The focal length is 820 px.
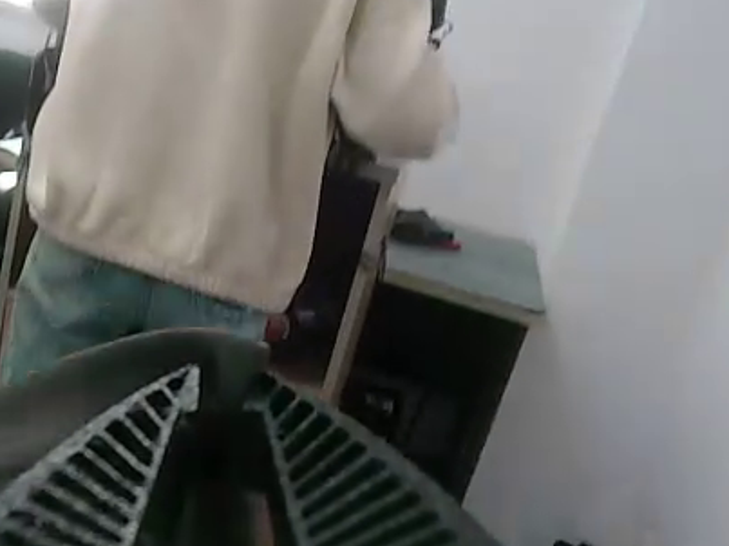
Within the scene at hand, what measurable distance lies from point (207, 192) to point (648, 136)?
1210mm

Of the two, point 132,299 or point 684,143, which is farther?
point 684,143

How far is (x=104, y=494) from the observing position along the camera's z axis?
0.094 m

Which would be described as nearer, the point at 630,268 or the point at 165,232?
the point at 165,232

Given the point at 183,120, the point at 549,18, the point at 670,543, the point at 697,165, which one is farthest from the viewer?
the point at 549,18

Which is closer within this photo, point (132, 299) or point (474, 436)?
point (132, 299)

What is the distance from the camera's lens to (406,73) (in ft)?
3.100

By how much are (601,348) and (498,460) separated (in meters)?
0.337

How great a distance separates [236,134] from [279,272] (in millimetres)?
189

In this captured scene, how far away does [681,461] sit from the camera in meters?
1.544

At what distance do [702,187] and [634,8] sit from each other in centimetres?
51.4

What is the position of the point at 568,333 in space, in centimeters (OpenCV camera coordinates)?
(44.3, 13.1, 186.3)

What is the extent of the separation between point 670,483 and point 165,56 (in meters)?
1.194

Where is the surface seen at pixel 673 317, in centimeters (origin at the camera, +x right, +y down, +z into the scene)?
(58.6, 8.3, 165.0)

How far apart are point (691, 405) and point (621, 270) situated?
359mm

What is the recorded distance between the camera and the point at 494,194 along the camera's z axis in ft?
6.726

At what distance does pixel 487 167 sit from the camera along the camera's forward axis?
203.7 centimetres

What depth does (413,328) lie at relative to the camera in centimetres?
179.4

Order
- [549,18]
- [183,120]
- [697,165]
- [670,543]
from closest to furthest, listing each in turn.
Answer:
[183,120] < [670,543] < [697,165] < [549,18]

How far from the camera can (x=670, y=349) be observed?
1.650m

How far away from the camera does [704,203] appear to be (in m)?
1.645

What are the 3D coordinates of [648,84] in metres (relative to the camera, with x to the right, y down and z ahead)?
(0.614, -0.413, 1.859)

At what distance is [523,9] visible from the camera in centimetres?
194.4
